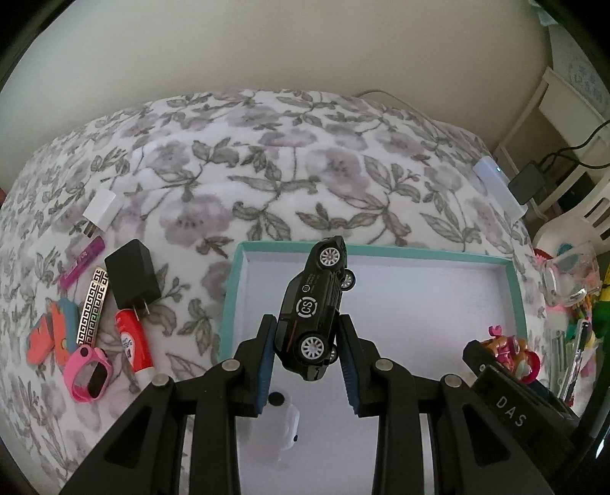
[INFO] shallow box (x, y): (381,252)
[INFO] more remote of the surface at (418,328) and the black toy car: the surface at (418,328)
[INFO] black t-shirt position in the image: black t-shirt not found
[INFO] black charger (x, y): (133,277)
